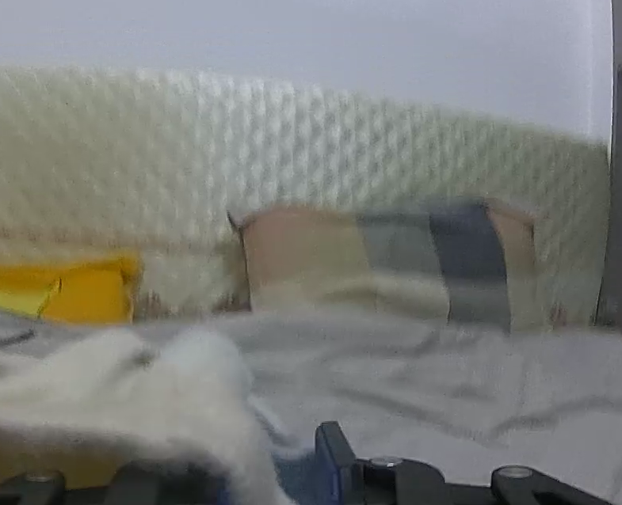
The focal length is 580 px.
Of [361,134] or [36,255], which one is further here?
[361,134]

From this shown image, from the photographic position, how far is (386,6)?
4.593 feet

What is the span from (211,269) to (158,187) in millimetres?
209

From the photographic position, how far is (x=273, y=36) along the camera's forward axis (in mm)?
1332

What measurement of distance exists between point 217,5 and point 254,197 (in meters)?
0.476

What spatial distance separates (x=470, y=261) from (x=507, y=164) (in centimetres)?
32.2

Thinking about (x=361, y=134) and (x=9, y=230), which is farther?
(x=361, y=134)

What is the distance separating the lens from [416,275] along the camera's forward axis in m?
1.196

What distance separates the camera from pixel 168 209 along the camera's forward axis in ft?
3.995

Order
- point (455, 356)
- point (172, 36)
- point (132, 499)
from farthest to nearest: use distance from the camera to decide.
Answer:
1. point (172, 36)
2. point (455, 356)
3. point (132, 499)

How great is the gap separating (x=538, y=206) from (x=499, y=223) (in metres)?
0.203

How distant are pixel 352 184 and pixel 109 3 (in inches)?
27.89

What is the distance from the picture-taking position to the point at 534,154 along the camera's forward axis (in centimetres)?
143.7

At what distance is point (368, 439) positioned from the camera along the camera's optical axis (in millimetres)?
621

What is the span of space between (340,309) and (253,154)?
16.06 inches

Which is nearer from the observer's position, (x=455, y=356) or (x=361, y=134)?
(x=455, y=356)

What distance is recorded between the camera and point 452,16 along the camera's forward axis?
1452mm

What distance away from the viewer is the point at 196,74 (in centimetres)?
123.7

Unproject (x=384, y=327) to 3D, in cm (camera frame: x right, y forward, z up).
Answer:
(12.3, 96.5, -12.3)

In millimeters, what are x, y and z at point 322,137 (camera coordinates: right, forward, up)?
(26, 1293, 257)

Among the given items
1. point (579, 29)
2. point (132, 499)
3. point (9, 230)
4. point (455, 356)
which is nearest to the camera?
point (132, 499)

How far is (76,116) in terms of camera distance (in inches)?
45.58

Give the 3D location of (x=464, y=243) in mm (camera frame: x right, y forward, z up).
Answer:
(340, 1270, 23)
